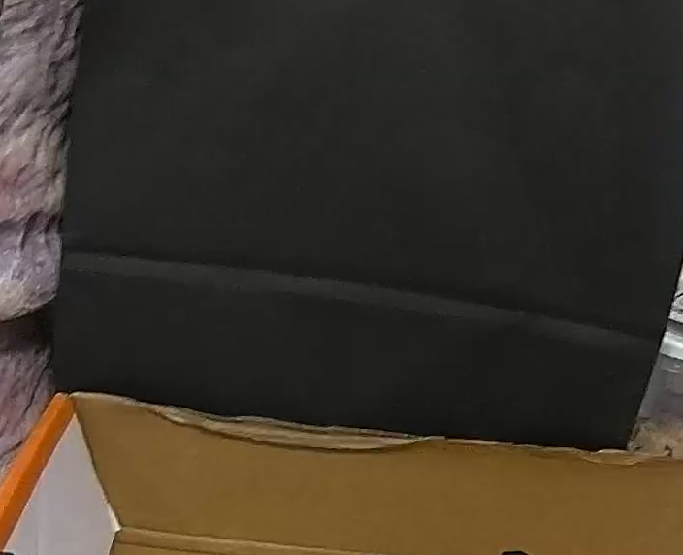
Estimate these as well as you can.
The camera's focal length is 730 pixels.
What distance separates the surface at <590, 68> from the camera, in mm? Around 265 mm.
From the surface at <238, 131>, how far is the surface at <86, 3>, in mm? 77 mm or so.
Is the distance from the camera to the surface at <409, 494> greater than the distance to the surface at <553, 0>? Yes.
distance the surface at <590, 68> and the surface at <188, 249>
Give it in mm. 173 mm
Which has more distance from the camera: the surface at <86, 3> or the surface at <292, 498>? Probably the surface at <292, 498>.
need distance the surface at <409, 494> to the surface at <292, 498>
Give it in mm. roughly 50 mm
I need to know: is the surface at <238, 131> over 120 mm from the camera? Yes.
